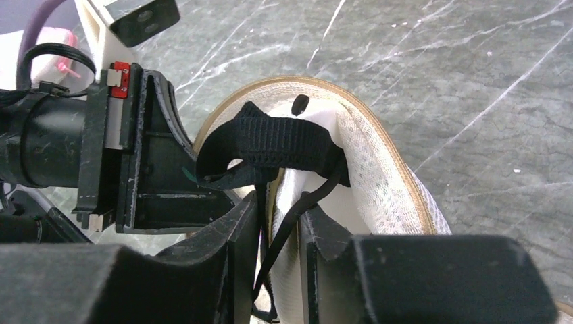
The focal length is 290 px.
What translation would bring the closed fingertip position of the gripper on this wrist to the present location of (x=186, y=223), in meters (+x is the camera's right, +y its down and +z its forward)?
(-0.063, 0.022, 0.042)

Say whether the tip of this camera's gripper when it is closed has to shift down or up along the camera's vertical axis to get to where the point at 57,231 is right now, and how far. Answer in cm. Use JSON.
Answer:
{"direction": "down", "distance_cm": 7.0}

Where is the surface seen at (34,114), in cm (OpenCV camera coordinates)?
(-14.6, -2.6, 16.4)

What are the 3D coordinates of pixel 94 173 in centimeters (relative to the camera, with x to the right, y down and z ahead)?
(-10.7, 0.7, 15.8)

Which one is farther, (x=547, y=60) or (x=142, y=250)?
(x=142, y=250)

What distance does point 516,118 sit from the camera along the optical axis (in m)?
0.23

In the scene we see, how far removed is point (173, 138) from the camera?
0.19m

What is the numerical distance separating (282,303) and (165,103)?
5.25 inches

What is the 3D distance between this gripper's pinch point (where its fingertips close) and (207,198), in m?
0.07

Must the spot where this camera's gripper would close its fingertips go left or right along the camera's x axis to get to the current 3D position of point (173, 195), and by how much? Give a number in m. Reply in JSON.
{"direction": "left", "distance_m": 0.070}

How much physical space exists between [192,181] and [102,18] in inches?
4.14

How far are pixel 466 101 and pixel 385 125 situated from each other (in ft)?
0.23

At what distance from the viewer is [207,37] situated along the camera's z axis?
398 mm

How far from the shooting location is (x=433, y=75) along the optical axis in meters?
0.27

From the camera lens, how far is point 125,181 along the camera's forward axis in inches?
6.79

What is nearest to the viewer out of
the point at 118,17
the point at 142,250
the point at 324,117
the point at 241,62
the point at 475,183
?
the point at 324,117

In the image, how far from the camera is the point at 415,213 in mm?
125

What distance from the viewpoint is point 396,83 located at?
0.28 m

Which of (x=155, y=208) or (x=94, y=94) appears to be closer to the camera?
(x=94, y=94)

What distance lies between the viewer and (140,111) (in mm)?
172

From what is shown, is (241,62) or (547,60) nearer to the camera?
(547,60)

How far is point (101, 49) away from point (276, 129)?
0.388ft

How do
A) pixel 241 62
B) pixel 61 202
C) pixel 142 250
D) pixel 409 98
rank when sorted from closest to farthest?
pixel 409 98 → pixel 142 250 → pixel 241 62 → pixel 61 202

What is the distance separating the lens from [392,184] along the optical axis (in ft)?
0.43

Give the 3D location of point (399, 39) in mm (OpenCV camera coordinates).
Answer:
(108, -121, 291)

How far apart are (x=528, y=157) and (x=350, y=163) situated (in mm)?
169

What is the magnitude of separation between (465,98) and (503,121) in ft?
0.11
